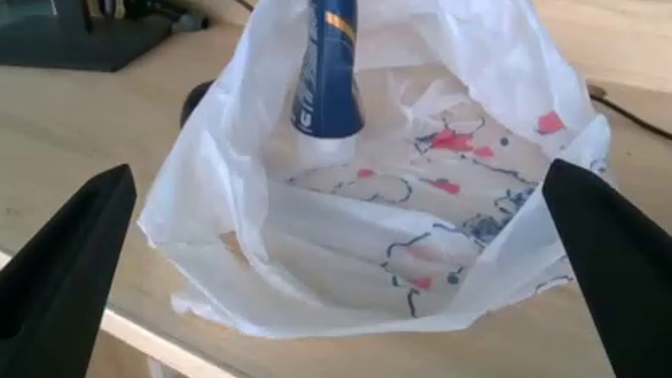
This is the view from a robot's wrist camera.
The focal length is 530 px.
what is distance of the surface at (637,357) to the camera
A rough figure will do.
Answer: Measured from the camera, the surface at (637,357) is 9 centimeters away.
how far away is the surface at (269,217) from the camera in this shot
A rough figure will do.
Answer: The distance between the lens and the surface at (269,217) is 31 centimeters.
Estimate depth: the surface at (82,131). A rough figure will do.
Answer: From where the picture was taken, the surface at (82,131) is about 45 centimeters away.
